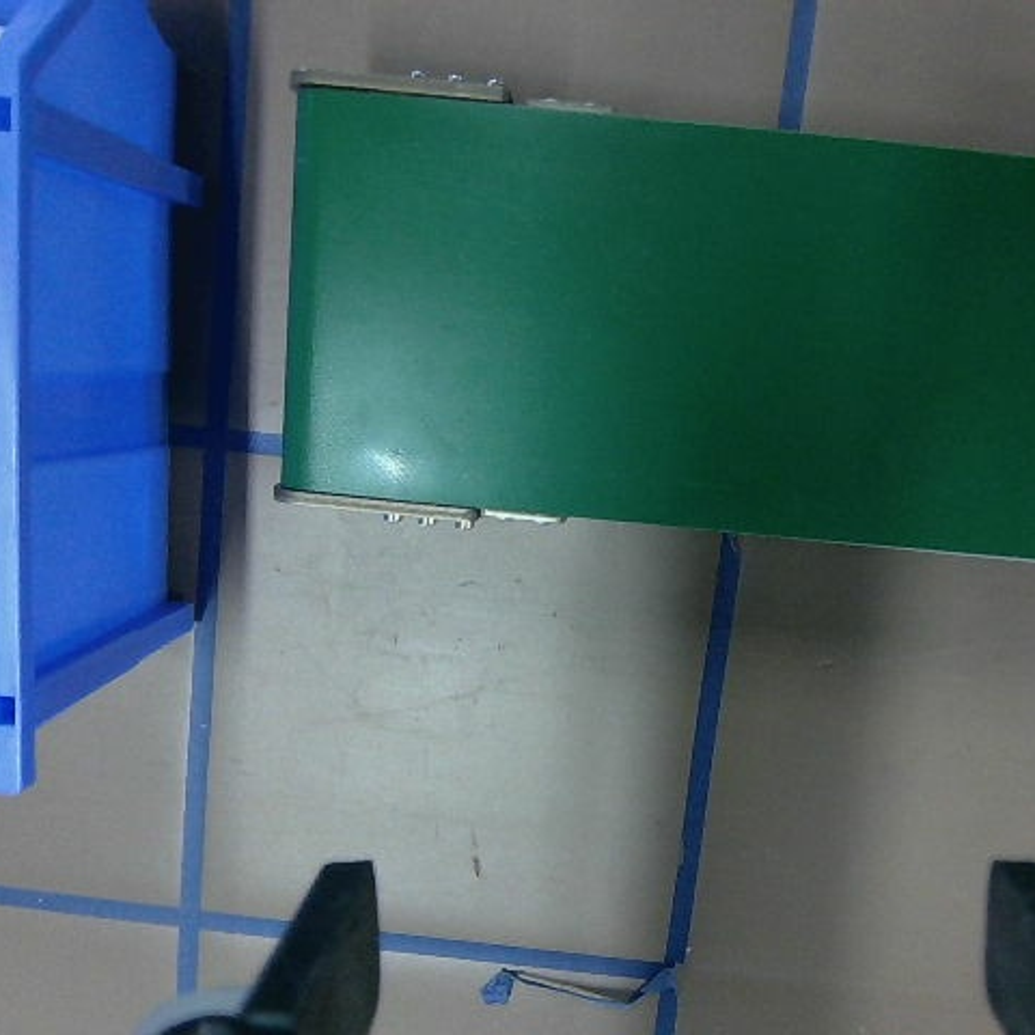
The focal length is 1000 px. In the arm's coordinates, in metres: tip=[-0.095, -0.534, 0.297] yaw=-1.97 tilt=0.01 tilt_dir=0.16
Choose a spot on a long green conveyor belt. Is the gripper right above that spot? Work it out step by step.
Long green conveyor belt: at (561, 313)
Where the gripper would land: (648, 575)
Gap right in the picture ≈ -0.032 m
Gap up in the picture ≈ 0.114 m
Picture right, in the arm's axes = (cos(yaw), sin(yaw)) = (cos(-1.97), sin(-1.97)) = (-0.389, -0.921)
Picture up, in the arm's axes = (-sin(yaw), cos(yaw)) = (0.921, -0.389)
Move = gap right × picture right + gap up × picture up = -0.032 × (-0.389, -0.921) + 0.114 × (0.921, -0.389) = (0.117, -0.015) m
Goal = tip + move = (-0.095, -0.534) + (0.117, -0.015) = (0.022, -0.549) m
Length of the move = √(0.117² + (-0.015)²) = 0.118 m
Lined up (within 0.02 m)? 0.118 ≥ 0.02, so no
